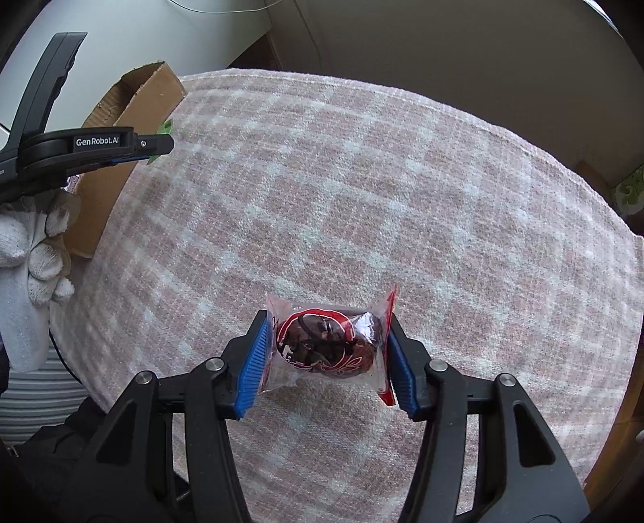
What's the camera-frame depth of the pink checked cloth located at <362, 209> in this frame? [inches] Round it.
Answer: 7in
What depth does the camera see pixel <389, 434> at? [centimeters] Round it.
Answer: 12cm
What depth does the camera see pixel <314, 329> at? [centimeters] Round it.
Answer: 10cm
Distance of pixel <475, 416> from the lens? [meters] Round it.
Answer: 0.12m
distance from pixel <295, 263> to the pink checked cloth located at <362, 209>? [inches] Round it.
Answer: 2in
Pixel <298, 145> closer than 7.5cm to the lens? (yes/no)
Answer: no
